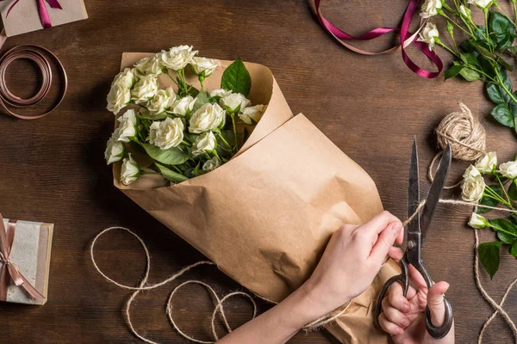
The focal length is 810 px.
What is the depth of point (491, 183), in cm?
104.1
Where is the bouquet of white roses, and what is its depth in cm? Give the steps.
Location: (179, 116)
Edges: (109, 140), (246, 95)
Apparent size = sqrt((246 - 109)^2 + (140 - 95)^2) = 144 px
True size ≈ 17.3 cm
Depth = focal length * true size / apparent size = 810 * 17.3 / 144 = 97.3 cm
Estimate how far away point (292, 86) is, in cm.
107.3
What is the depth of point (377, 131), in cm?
106.1
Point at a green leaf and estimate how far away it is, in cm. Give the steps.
Location: (165, 155)
Edges: (144, 149), (187, 159)
Apparent size = sqrt((187 - 144)^2 + (159 - 149)^2) = 44 px
True size ≈ 5.2 cm
Depth = focal length * true size / apparent size = 810 * 5.2 / 44 = 95.7 cm
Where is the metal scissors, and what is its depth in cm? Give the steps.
Location: (418, 237)
Edges: (414, 138), (428, 332)
Apparent size = sqrt((428 - 414)^2 + (332 - 138)^2) = 195 px
True size ≈ 22.3 cm
Depth = focal length * true size / apparent size = 810 * 22.3 / 195 = 92.6 cm
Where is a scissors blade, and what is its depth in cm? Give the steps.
Location: (435, 190)
Edges: (422, 239), (450, 144)
Apparent size = sqrt((450 - 422)^2 + (239 - 144)^2) = 99 px
True size ≈ 11.1 cm
Depth = focal length * true size / apparent size = 810 * 11.1 / 99 = 90.8 cm
